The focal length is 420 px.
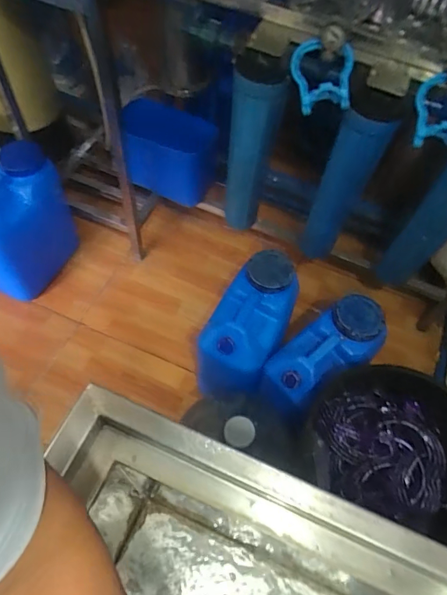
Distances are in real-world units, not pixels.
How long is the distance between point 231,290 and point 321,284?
62.7 cm

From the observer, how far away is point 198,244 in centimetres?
159.1

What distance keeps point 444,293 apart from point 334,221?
1.631 feet

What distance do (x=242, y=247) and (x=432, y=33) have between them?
962 millimetres

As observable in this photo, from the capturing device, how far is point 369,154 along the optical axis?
89.2cm

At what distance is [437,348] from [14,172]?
1.419m

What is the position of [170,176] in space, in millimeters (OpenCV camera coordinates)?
(-174, -395, 1360)

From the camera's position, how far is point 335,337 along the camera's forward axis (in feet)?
3.235

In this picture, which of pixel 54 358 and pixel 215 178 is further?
pixel 215 178

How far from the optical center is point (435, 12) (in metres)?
0.706

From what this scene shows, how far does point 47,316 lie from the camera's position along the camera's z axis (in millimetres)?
1399

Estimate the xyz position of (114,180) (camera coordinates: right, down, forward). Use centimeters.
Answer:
(-39.7, -42.5, 150.9)

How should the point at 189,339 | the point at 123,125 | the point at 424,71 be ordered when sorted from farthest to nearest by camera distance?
the point at 189,339, the point at 123,125, the point at 424,71

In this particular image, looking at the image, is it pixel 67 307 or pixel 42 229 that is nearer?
pixel 42 229

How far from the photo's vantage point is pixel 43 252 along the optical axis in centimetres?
132.8

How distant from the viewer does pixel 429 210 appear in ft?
3.117

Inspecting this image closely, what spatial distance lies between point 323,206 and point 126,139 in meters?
0.648

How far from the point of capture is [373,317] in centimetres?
97.6

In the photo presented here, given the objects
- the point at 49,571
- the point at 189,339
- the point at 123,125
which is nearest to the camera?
the point at 49,571

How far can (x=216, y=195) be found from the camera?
1596 mm

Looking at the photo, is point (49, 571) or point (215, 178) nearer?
point (49, 571)

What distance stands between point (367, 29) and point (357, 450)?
0.804m

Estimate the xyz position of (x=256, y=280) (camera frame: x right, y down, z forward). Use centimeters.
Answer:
(8.3, -4.2, 103.9)
